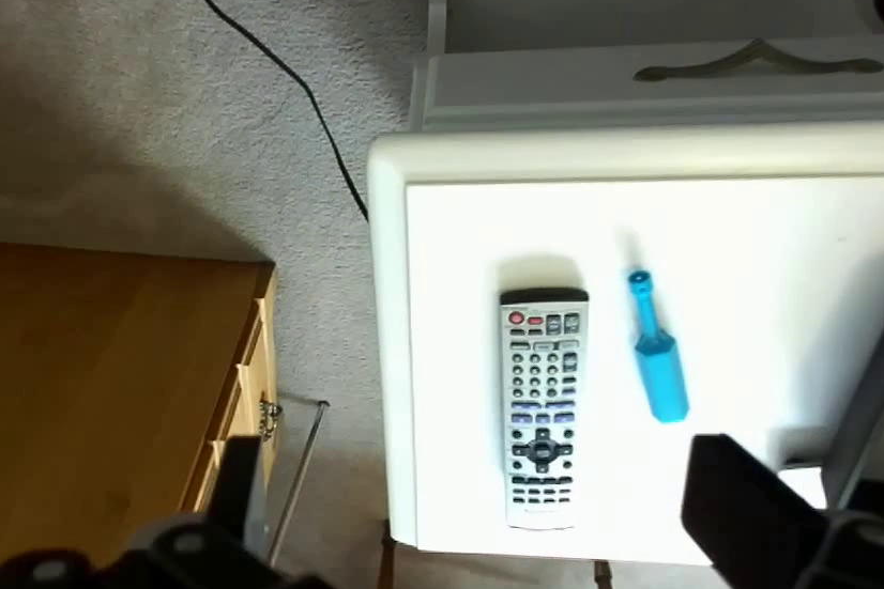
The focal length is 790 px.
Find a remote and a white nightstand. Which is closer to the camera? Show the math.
Remote: at (544, 419), depth ≈ 49.6 cm
White nightstand: at (763, 226), depth ≈ 41.5 cm
Depths: 41.5 < 49.6
Answer: white nightstand
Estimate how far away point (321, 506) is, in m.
1.71
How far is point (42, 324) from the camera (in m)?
1.18
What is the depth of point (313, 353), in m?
1.42
